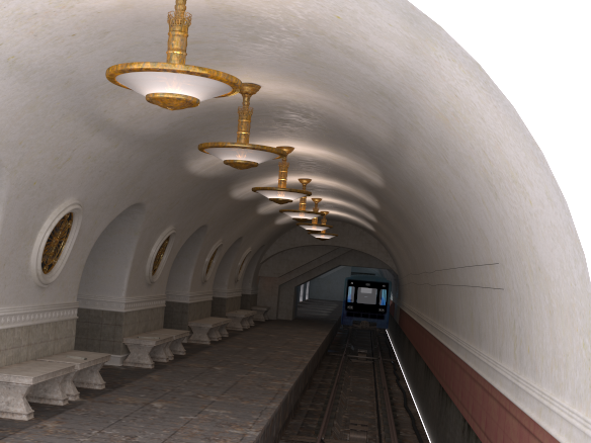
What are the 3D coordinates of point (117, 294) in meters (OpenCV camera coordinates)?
(-3.19, 1.31, 15.88)

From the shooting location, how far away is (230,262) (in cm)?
2769

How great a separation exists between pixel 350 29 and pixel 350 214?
21831 millimetres

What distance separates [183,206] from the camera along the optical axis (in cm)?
1719

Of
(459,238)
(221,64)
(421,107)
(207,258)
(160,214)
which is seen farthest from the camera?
(207,258)

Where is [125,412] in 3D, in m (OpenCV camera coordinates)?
(-2.13, 2.40, 11.05)

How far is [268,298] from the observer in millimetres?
35882

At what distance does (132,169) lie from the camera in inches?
498

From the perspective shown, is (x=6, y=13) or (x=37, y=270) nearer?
(x=6, y=13)

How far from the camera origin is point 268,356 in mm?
20137

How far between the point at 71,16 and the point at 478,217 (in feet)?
13.6

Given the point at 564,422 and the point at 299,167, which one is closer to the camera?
the point at 564,422

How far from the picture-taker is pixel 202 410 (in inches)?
464

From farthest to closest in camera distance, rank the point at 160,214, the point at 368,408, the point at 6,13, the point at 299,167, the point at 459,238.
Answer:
the point at 368,408, the point at 299,167, the point at 160,214, the point at 459,238, the point at 6,13

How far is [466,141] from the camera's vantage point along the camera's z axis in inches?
279

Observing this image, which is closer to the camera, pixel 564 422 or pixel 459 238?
pixel 564 422

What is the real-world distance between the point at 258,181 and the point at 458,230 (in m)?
9.32

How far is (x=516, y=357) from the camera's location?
26.1 ft

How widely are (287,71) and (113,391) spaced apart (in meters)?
5.79

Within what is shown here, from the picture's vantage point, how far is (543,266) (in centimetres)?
637

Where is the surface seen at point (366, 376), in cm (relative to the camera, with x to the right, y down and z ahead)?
(225, 490, 2838)

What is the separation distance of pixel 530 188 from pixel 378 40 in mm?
1573

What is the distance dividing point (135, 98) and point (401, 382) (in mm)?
18311
